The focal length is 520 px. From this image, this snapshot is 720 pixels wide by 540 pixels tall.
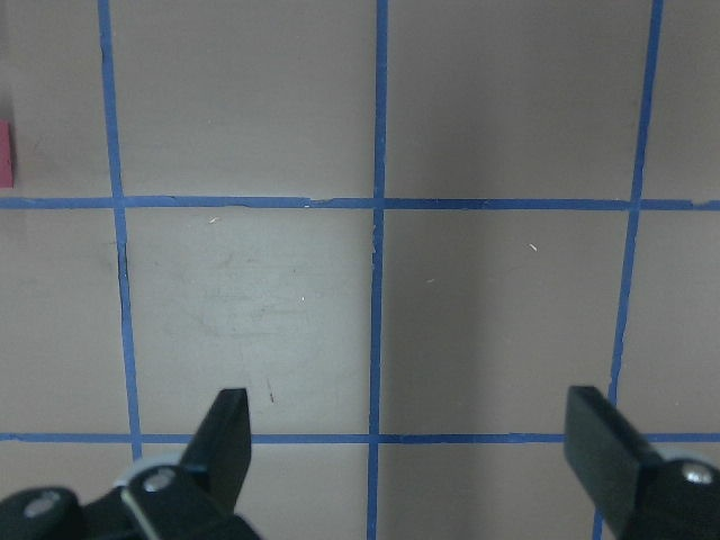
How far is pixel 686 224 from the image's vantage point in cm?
49.3

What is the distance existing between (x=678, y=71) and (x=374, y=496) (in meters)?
0.497

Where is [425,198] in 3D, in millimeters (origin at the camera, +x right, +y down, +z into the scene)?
(58, -68, 484)

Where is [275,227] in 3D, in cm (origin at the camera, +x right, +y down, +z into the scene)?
(-8.2, -4.1, 48.5)

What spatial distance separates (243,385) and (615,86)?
17.54 inches

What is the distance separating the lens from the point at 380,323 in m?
0.501

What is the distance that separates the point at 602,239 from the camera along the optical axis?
0.493 m

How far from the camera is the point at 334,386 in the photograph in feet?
1.675

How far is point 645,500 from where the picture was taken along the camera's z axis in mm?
101

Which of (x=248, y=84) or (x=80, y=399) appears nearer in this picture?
(x=248, y=84)

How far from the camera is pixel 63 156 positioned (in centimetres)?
47.0

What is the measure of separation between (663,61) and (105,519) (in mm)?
546

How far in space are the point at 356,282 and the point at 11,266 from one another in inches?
12.64

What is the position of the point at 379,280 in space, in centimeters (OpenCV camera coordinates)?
(1.6, 0.8, 49.5)

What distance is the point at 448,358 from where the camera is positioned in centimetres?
50.8

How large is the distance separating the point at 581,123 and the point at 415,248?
0.618 feet

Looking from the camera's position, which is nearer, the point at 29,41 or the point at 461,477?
the point at 29,41

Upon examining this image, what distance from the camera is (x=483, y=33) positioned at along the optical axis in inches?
18.21

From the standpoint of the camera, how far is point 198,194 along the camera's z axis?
47.8 cm

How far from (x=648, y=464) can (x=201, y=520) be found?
0.087 m

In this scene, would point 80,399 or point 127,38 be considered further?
point 80,399
